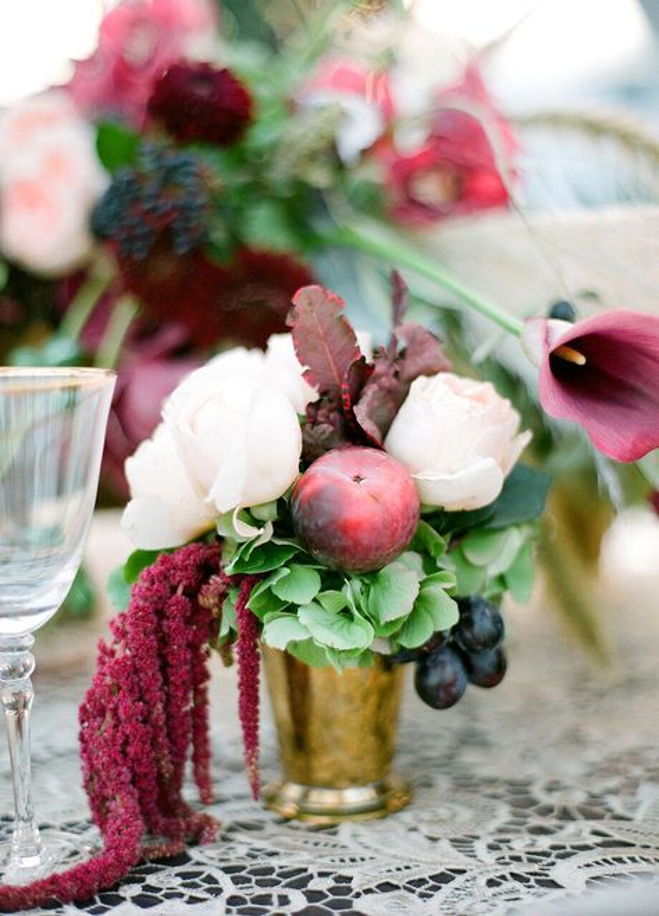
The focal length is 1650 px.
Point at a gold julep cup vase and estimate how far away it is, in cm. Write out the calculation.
Position in the image: (334, 740)
Endpoints: (323, 669), (348, 819)
Span in pixels = √((348 − 323)² + (819 − 669)²) = 152 px
Physical span ≈ 6.3 cm
Depth = focal length × physical span ÷ span in pixels = 1650 × 6.3 ÷ 152 = 68.4 cm
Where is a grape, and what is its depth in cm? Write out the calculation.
Position in the image: (441, 679)
Endpoints: (435, 708), (445, 647)
Span in pixels = √((445 − 435)² + (708 − 647)²) = 62 px
Physical span ≈ 2.5 cm
Depth = focal length × physical span ÷ span in pixels = 1650 × 2.5 ÷ 62 = 66.5 cm
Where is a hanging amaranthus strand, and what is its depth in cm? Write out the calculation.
Position in the image: (248, 679)
Endpoints: (245, 578), (256, 798)
Span in pixels = √((256 − 245)² + (798 − 578)²) = 220 px
Physical span ≈ 8.3 cm
Depth = focal length × physical span ÷ span in pixels = 1650 × 8.3 ÷ 220 = 62.3 cm
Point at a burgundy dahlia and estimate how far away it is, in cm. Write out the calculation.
Position in the image: (220, 292)
Endpoints: (127, 285), (312, 282)
Span in pixels = √((312 − 127)² + (285 − 282)²) = 185 px
Physical span ≈ 9.2 cm
Depth = focal length × physical span ÷ span in pixels = 1650 × 9.2 ÷ 185 = 82.1 cm
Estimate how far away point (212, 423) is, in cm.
62.5
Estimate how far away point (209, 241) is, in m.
0.821
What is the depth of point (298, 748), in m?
0.682
